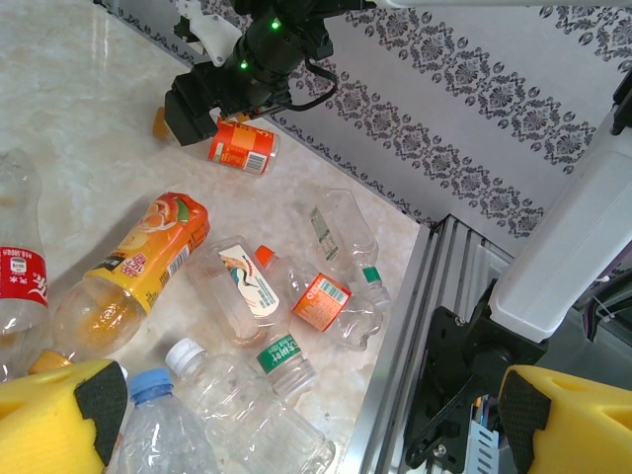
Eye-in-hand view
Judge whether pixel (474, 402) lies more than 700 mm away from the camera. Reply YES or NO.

NO.

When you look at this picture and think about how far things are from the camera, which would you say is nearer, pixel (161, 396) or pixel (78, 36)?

Looks like pixel (161, 396).

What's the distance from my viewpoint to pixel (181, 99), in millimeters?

The camera is 397 mm from pixel (181, 99).

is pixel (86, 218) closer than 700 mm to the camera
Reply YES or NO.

YES.

